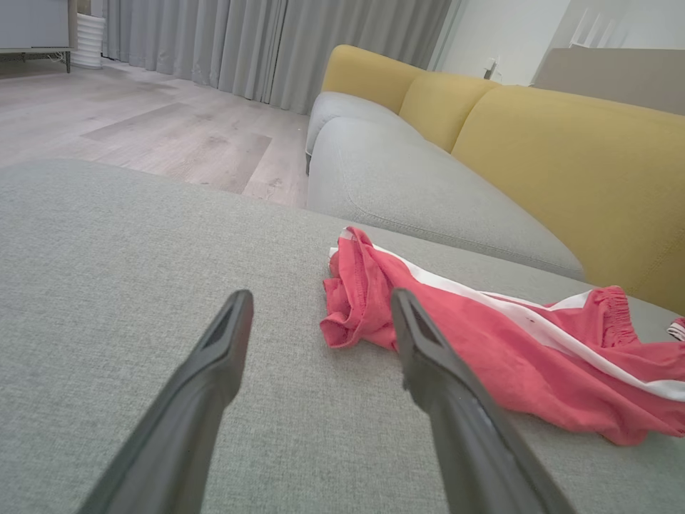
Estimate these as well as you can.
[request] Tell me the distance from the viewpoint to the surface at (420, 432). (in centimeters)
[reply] About 20.1cm from the camera.
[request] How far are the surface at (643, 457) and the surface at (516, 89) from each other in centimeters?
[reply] roughly 145.3cm
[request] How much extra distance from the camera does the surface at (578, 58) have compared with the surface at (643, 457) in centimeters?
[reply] Roughly 122.6cm farther from the camera.
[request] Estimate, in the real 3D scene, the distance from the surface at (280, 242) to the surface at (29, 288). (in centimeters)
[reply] roughly 19.7cm
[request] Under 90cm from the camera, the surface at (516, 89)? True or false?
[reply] false
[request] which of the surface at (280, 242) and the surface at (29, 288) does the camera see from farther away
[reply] Farther: the surface at (280, 242)
